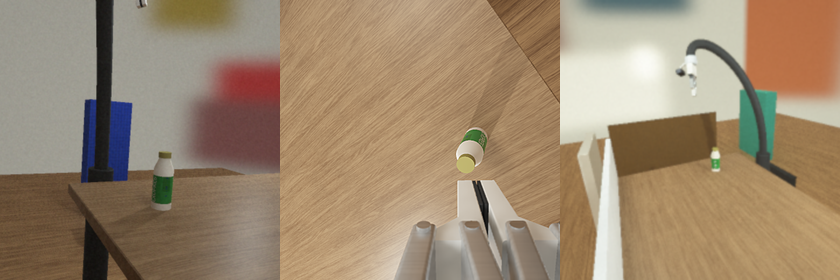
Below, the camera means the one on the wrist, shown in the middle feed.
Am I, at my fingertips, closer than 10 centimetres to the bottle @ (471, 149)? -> no
